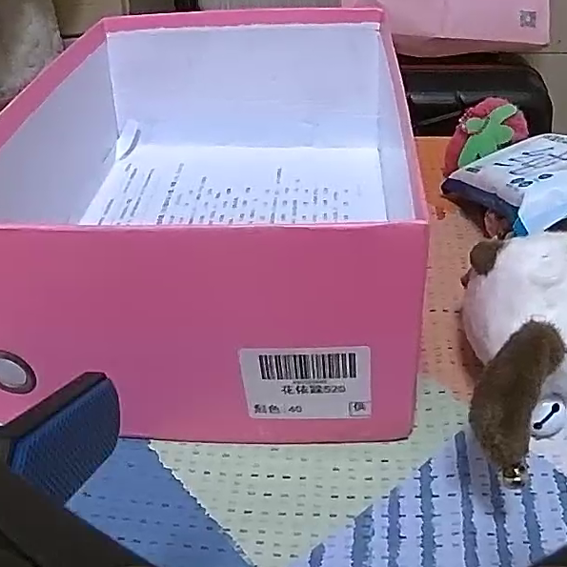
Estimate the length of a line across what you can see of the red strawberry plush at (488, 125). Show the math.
Actual size ≈ 5.7 cm
Edge pixels: (446, 147), (520, 110)
Size in pixels = √((520 − 446)² + (147 − 110)²) = 83 px
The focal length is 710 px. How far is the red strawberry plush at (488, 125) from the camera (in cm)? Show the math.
Distance = focal length × actual size ÷ size in pixels = 710 × 5.7 ÷ 83 = 48.8 cm
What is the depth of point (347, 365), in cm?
26.3
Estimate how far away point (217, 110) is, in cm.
51.2
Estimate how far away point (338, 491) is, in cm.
26.8
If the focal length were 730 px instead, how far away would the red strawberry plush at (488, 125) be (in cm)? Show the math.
Distance = focal length × actual size ÷ size in pixels = 730 × 5.7 ÷ 83 = 50.1 cm
